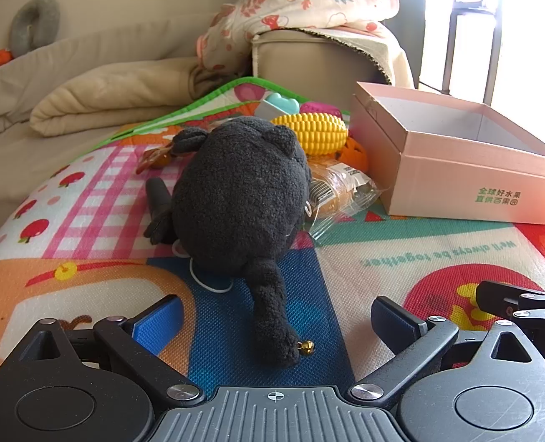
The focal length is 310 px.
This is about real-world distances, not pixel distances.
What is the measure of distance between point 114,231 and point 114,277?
49mm

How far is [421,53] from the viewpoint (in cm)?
91.8

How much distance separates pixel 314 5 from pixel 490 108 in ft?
1.104

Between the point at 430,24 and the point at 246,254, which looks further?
the point at 430,24

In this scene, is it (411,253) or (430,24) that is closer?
(411,253)

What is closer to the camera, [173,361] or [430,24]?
[173,361]

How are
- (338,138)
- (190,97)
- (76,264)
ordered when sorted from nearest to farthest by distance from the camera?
(76,264), (338,138), (190,97)

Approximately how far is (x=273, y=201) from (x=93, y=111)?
655mm

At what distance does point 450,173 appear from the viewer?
0.662 ft

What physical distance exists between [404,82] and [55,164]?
2.140 ft

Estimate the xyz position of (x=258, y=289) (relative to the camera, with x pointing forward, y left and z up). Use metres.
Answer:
(0.142, 0.007, -0.032)

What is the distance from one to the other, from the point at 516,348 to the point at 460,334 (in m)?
0.021

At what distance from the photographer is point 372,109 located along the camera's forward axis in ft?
0.890

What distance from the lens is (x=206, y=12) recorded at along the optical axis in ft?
3.325

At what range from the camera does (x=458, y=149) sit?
192 mm

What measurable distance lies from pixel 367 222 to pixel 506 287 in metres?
0.115

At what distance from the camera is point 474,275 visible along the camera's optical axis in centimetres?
17.2

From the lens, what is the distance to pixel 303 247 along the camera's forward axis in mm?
198

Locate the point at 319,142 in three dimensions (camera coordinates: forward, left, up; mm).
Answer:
(225, -35, 58)

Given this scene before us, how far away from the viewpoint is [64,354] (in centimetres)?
6.5

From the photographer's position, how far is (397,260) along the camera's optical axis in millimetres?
187

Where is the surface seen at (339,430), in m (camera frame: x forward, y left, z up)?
(0.048, -0.012, -0.039)

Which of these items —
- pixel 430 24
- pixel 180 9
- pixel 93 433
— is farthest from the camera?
pixel 430 24
